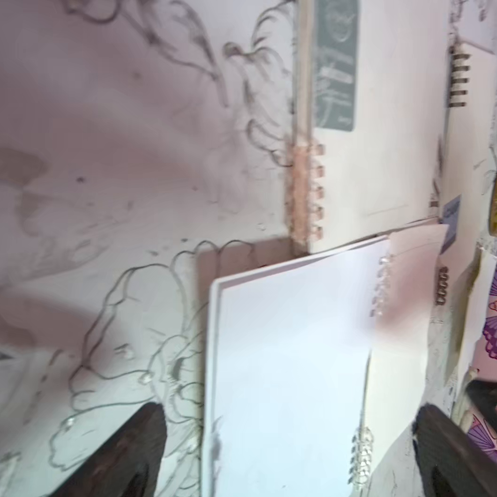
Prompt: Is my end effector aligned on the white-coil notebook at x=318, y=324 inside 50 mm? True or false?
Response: True.

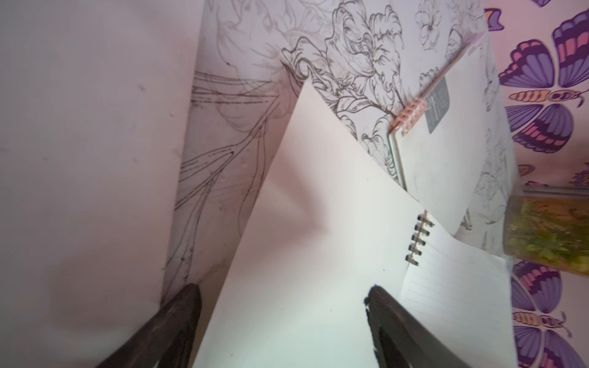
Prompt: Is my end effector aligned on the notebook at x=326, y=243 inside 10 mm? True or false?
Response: False.

